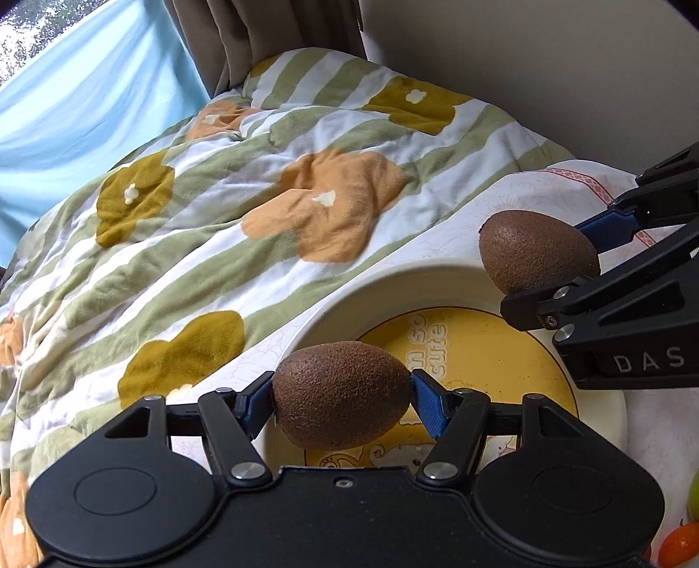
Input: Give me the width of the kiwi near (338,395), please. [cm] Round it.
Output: roughly 6 cm
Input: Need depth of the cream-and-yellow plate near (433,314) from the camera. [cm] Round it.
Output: Roughly 20 cm.
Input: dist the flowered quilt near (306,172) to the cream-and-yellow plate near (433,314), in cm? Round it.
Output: approx 47 cm
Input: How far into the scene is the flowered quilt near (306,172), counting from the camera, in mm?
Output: The flowered quilt near (306,172) sits about 579 mm away.
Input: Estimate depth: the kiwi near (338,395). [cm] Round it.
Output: Close to 12 cm.
